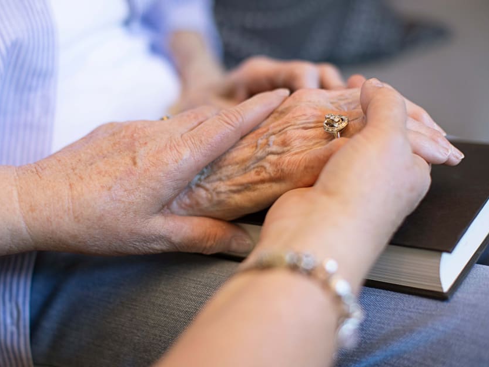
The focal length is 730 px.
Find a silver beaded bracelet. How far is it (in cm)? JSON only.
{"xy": [328, 283], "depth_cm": 37.3}
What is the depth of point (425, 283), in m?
0.442
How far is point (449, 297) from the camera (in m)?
0.437
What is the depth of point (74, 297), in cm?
53.9
